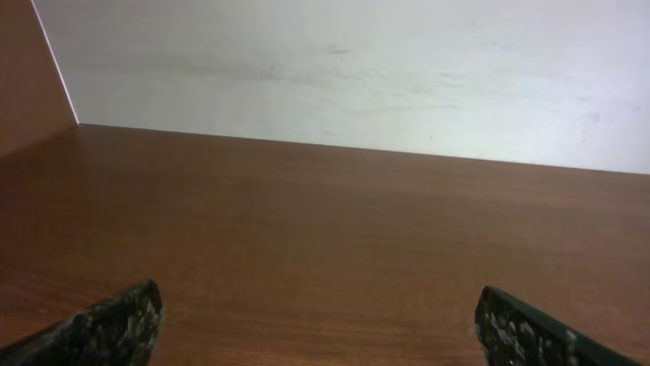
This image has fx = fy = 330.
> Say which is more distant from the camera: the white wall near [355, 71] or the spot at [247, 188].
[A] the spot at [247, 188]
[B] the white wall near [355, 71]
[B] the white wall near [355, 71]
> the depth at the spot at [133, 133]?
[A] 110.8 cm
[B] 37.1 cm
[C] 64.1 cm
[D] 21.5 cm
[C] 64.1 cm
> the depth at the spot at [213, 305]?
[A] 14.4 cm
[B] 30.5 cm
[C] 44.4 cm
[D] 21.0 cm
[B] 30.5 cm
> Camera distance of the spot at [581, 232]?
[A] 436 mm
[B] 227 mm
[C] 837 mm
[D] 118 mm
[A] 436 mm
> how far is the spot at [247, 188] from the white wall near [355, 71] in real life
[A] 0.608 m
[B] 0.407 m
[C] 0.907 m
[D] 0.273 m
[D] 0.273 m
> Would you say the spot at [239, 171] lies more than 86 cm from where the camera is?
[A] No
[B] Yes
[A] No
